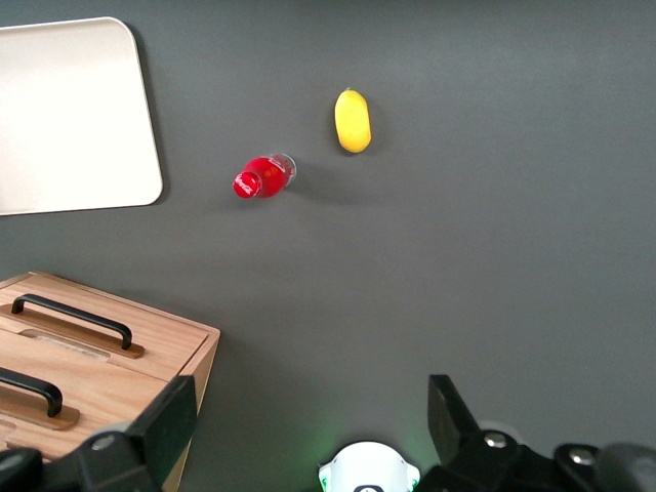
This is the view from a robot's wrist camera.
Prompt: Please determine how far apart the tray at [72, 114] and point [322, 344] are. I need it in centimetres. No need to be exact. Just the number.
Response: 53

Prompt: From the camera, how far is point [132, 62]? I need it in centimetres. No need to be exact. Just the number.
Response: 57

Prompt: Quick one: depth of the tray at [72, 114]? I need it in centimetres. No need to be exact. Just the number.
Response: 59

